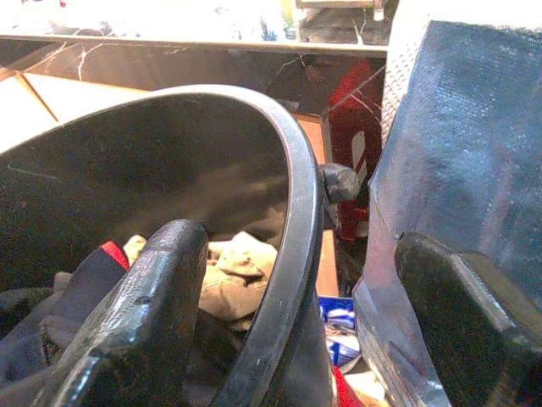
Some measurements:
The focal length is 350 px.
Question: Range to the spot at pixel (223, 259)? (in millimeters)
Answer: 279 mm

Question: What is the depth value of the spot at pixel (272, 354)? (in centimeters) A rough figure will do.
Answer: 8 cm

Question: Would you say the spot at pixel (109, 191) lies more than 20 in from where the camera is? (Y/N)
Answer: N

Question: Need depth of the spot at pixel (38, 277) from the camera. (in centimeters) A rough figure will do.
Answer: 30 cm

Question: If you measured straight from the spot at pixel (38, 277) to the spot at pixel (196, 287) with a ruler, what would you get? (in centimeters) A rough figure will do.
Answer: 28 cm

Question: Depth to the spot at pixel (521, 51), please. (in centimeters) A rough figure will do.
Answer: 20 cm

